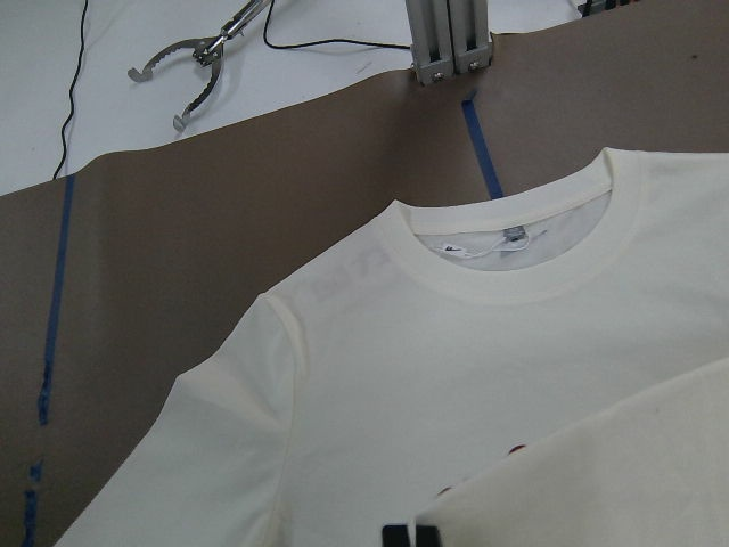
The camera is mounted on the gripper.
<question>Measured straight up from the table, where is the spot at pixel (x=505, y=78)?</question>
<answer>0.000 metres.</answer>
